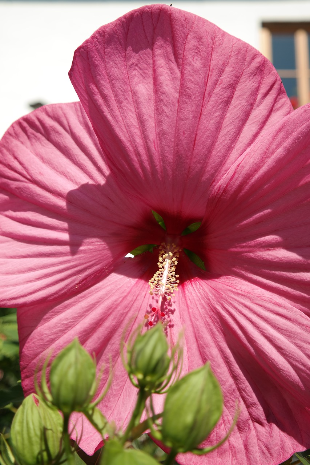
Figure out whether the spot at pixel <151, 339> or the pink petal seen at <173, 103> is nearer the camera.
A: the spot at pixel <151, 339>
B: the pink petal seen at <173, 103>
=> A
Figure out whether the green flower bud seen at <192, 409> or the spot at pixel <155, 139> is nearer the camera.
A: the spot at pixel <155, 139>
B: the green flower bud seen at <192, 409>
=> B
Where along the depth axis is the spot at pixel <188, 298>, counting from the camera?
A: 39.9 cm
B: 18.4 cm
C: 8.5 cm
D: 3.9 cm
=> A
How far does the camera sit from the spot at pixel <111, 112>?
A: 37.0 cm
B: 60.6 cm
=> A
